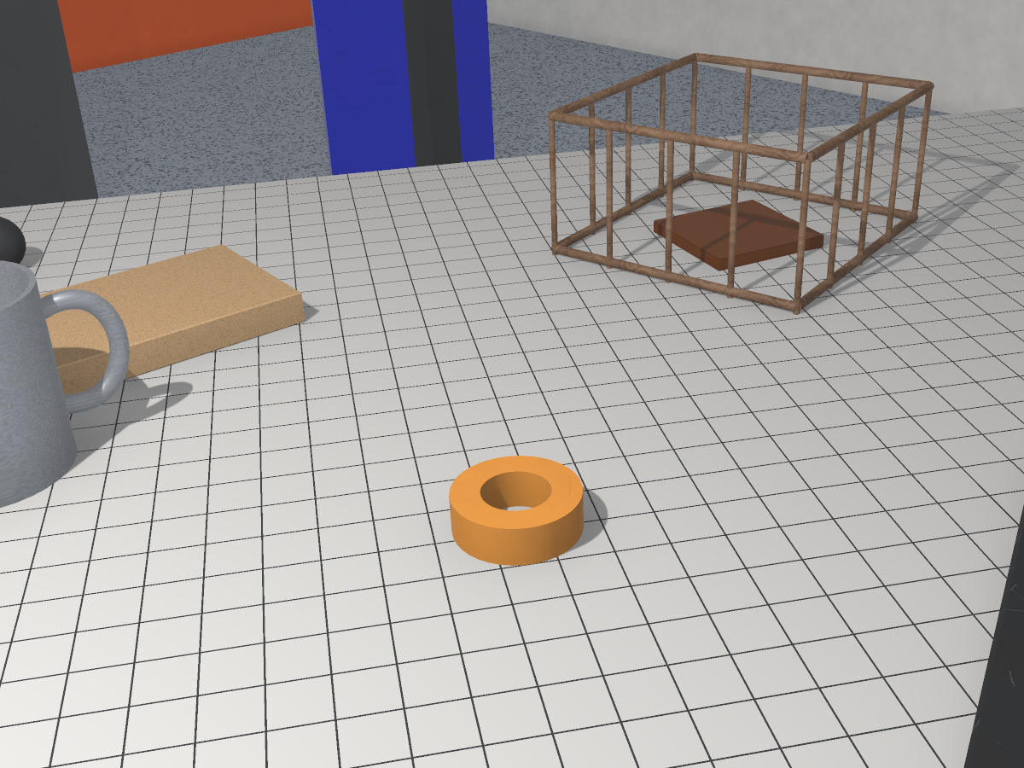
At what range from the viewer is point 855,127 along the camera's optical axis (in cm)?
73.3

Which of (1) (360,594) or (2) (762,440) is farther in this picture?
(2) (762,440)

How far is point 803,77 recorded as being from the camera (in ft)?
2.857

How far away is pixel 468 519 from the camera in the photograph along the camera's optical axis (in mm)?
524

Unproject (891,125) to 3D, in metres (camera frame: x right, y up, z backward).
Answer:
(0.334, 0.227, -1.072)

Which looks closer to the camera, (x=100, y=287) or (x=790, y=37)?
(x=100, y=287)

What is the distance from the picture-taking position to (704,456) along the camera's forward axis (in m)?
0.598

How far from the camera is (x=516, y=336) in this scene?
72.6 cm

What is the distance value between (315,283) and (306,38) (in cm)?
387.1

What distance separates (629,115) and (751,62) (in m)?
0.105

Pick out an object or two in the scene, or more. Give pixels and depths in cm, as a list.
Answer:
- mug (37, 383): 58.0 cm

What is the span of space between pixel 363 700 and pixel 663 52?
374.4cm

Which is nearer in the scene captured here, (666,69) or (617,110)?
(666,69)

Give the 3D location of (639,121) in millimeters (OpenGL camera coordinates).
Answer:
(347, 714, -3319)

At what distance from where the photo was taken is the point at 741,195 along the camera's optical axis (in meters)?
0.928

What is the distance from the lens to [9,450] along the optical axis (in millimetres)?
575

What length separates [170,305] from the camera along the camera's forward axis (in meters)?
0.738

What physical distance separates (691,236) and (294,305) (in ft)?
0.902
